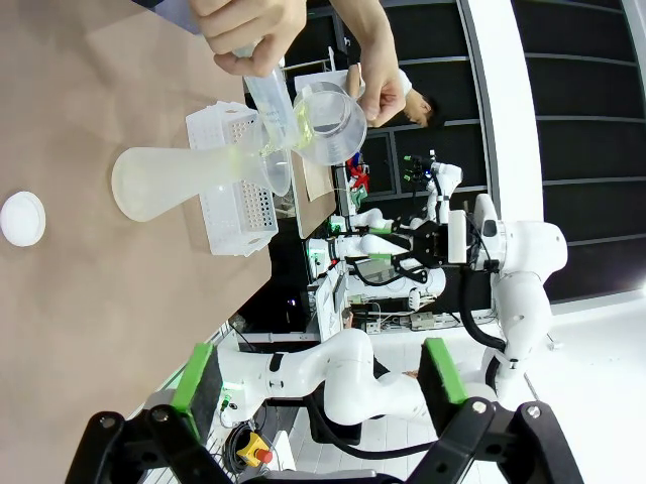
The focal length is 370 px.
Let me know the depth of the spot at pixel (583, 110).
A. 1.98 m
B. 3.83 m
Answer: B
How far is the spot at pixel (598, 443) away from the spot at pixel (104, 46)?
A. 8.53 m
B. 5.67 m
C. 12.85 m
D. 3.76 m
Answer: D
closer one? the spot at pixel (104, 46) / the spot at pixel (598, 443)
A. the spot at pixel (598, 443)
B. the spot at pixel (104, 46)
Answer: B
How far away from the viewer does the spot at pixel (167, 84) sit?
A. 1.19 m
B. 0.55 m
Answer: B
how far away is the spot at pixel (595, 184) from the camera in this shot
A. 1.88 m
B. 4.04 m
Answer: B
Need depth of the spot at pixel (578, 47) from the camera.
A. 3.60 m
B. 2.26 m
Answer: A
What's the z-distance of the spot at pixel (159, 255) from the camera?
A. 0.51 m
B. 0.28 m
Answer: A
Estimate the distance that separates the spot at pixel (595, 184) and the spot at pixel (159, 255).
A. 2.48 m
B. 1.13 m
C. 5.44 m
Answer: C
